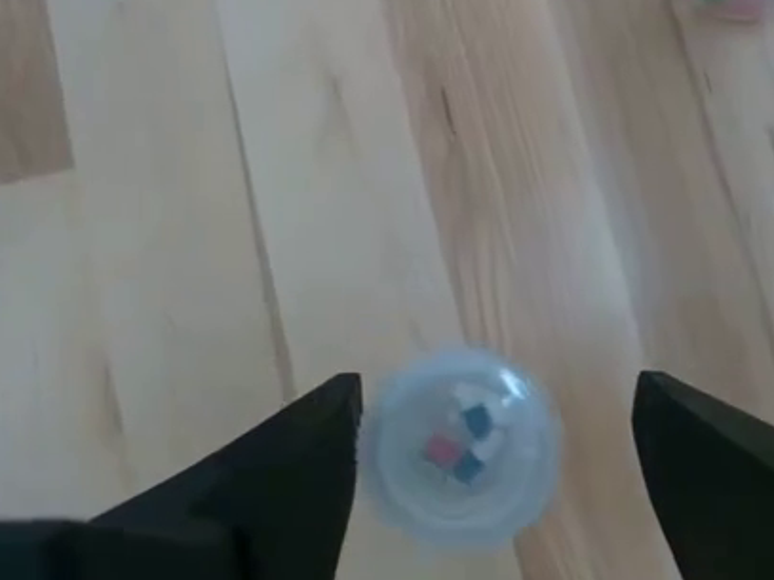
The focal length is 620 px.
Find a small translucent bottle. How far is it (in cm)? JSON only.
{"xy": [459, 432], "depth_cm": 14.4}
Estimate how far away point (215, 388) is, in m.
0.15
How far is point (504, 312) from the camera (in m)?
0.16
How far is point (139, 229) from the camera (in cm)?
15.9
